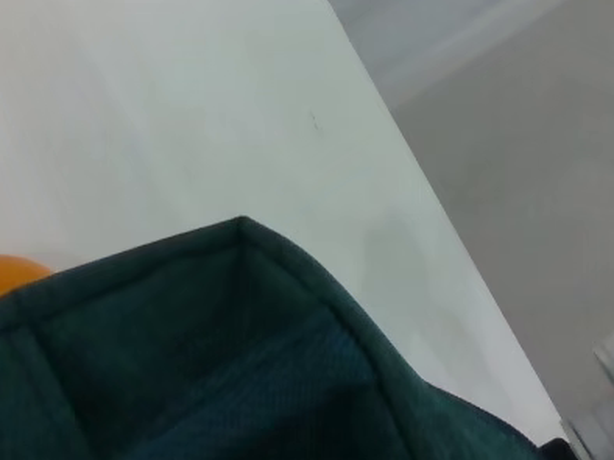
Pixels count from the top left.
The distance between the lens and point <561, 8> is 142.6 centimetres.
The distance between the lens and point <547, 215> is 153.5 centimetres.
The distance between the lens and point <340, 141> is 76.9 centimetres.
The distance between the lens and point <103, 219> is 49.0 centimetres.
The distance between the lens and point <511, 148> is 152.2 centimetres.
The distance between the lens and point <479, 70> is 150.1 centimetres.
